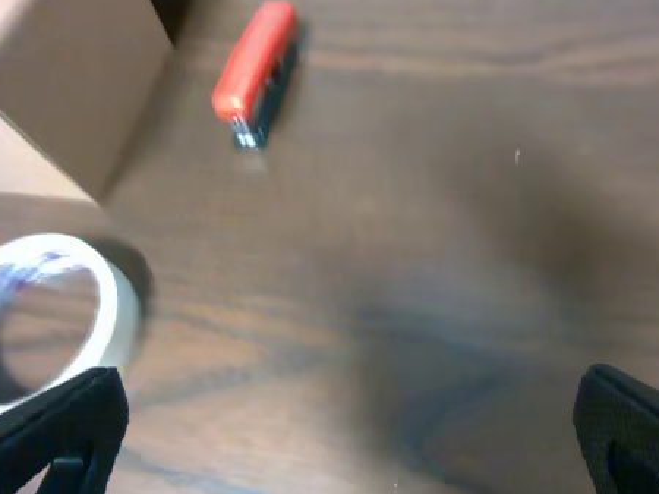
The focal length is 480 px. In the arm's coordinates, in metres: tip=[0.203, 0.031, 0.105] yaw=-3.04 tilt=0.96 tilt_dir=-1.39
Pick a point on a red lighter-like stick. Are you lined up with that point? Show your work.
Red lighter-like stick: at (255, 75)
Spot straight below the gripper: (377, 458)
Gap right in the picture ≈ -0.062 m
Gap up in the picture ≈ 0.191 m
Picture right, in the arm's axes = (cos(yaw), sin(yaw)) = (cos(-3.04), sin(-3.04)) = (-0.995, -0.101)
Picture up, in the arm's axes = (-sin(yaw), cos(yaw)) = (0.101, -0.995)
Move = gap right × picture right + gap up × picture up = -0.062 × (-0.995, -0.101) + 0.191 × (0.101, -0.995) = (0.081, -0.184) m
New position = tip + move = (0.203, 0.031) + (0.081, -0.184) = (0.284, -0.153) m
Distance to move = √(0.081² + (-0.184)²) = 0.201 m
Lined up (within 0.02 m)? 0.201 ≥ 0.02, so no
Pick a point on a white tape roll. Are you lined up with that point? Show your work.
White tape roll: at (15, 327)
Spot straight below the gripper: (377, 458)
Gap right in the picture ≈ -0.187 m
Gap up in the picture ≈ 0.061 m
Picture right, in the arm's axes = (cos(yaw), sin(yaw)) = (cos(-3.04), sin(-3.04)) = (-0.995, -0.101)
Picture up, in the arm's axes = (-sin(yaw), cos(yaw)) = (0.101, -0.995)
Move = gap right × picture right + gap up × picture up = -0.187 × (-0.995, -0.101) + 0.061 × (0.101, -0.995) = (0.192, -0.042) m
New position = tip + move = (0.203, 0.031) + (0.192, -0.042) = (0.395, -0.011) m
Distance to move = √(0.192² + (-0.042)²) = 0.197 m
Lined up (within 0.02 m)? 0.197 ≥ 0.02, so no
